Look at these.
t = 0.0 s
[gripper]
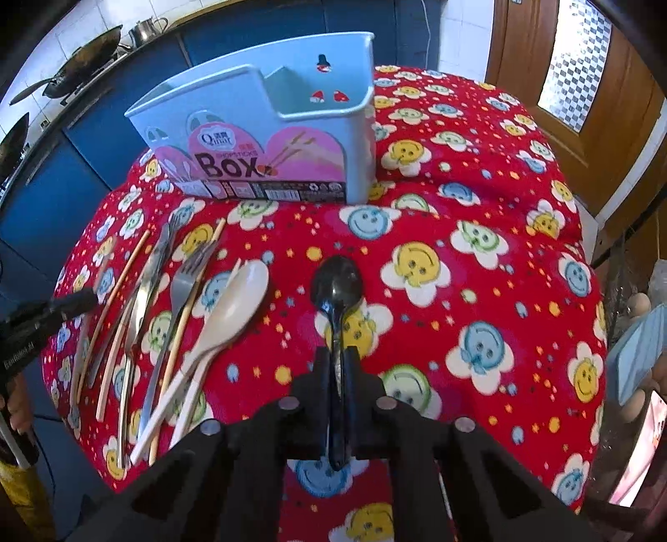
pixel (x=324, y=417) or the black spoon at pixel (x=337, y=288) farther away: the black spoon at pixel (x=337, y=288)
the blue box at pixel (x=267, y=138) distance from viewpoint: 5 inches
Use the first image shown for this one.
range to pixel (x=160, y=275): 7 inches
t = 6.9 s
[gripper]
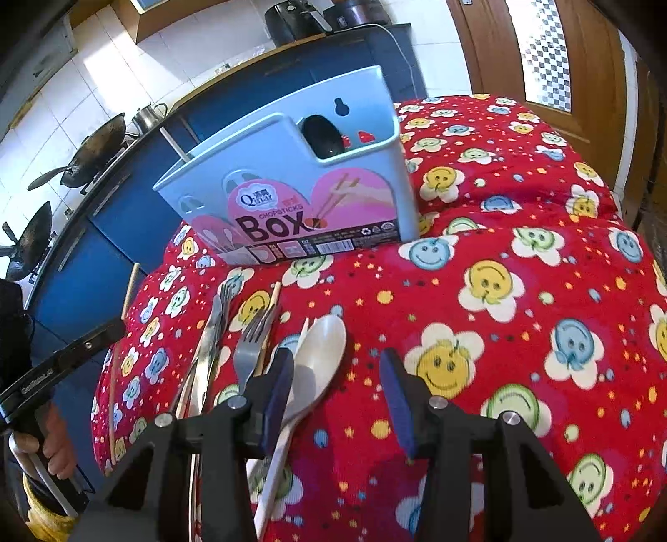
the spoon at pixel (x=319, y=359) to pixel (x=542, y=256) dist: 6 inches
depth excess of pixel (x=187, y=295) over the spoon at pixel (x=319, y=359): 4 inches
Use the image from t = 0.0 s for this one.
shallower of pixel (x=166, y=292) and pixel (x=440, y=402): pixel (x=440, y=402)
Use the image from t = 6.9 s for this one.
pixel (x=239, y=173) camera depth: 5 inches
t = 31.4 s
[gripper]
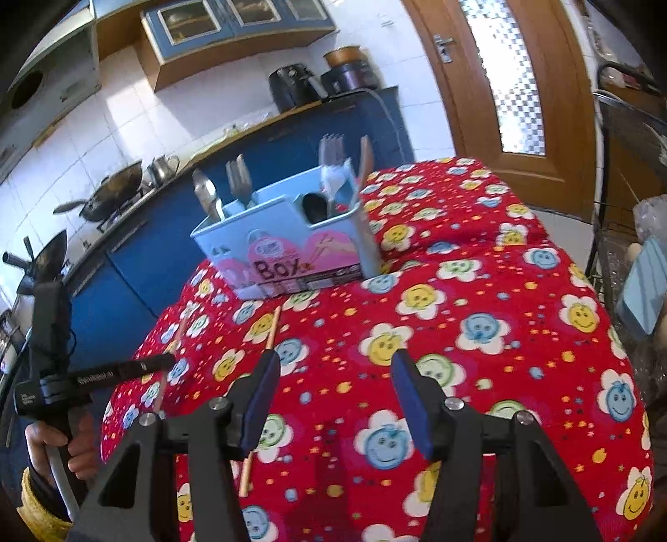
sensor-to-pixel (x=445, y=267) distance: 9 inches
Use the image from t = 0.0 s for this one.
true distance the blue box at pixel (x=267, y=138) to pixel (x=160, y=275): 5 inches
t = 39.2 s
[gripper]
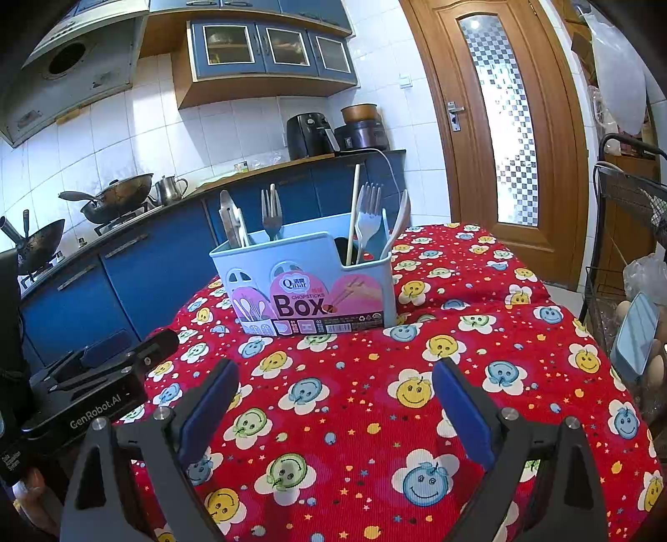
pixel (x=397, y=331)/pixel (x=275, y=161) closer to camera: pixel (x=397, y=331)
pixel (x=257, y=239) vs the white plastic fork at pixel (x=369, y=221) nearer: the white plastic fork at pixel (x=369, y=221)
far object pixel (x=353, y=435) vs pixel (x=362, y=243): pixel (x=362, y=243)
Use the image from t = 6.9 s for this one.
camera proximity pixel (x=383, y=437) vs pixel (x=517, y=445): pixel (x=517, y=445)
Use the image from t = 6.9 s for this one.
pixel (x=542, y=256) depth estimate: 4 inches
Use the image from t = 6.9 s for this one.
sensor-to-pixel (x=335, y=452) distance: 4 inches
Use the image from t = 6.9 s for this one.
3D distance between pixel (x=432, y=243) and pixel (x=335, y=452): 5 inches
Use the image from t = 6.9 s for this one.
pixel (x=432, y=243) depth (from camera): 6 inches
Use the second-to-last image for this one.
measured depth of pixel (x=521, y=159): 38 inches
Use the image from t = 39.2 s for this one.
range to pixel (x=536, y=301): 10 inches
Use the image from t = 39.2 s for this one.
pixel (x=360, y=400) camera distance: 7 inches
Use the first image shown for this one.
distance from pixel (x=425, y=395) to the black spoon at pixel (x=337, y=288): 3 inches
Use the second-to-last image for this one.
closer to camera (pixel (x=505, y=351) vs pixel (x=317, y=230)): pixel (x=505, y=351)
